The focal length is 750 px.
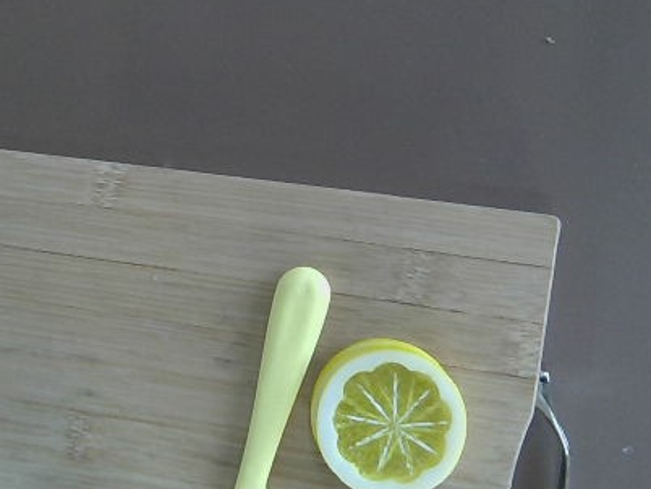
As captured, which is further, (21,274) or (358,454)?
(21,274)

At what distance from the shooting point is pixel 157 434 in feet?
1.061

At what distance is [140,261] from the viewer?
319mm

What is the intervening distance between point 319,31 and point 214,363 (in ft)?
0.490

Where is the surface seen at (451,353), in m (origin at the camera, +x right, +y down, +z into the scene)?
(0.050, 0.044, 0.309)

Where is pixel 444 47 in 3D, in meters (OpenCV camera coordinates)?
(0.050, -0.082, 0.317)

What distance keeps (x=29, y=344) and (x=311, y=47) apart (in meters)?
0.180

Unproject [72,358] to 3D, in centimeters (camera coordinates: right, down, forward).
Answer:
(-11.2, 5.1, 32.4)

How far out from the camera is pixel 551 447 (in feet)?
1.058

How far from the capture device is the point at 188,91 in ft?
1.071

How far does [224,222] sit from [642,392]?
0.185 metres

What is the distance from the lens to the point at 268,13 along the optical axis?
12.67 inches

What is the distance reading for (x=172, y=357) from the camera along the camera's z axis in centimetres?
32.0

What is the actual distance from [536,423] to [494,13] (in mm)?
171

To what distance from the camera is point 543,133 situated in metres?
0.316

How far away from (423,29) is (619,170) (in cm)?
9.8

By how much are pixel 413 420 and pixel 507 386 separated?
41 millimetres

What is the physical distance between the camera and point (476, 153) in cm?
31.9

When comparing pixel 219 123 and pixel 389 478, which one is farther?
pixel 219 123

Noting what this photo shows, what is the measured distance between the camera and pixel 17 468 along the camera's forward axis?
1.083 feet
